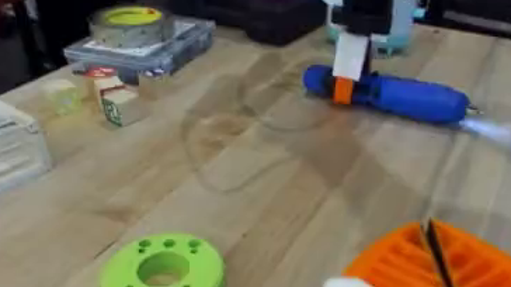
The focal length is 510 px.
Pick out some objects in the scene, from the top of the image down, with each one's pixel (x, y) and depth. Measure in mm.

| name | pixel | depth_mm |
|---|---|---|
| tape roll | [118, 27] | 671 |
| clear plastic container | [191, 38] | 734 |
| small wooden block | [90, 75] | 623 |
| small wooden block | [152, 85] | 633 |
| small wooden block | [103, 86] | 600 |
| small wooden block | [65, 96] | 596 |
| small wooden block | [124, 107] | 577 |

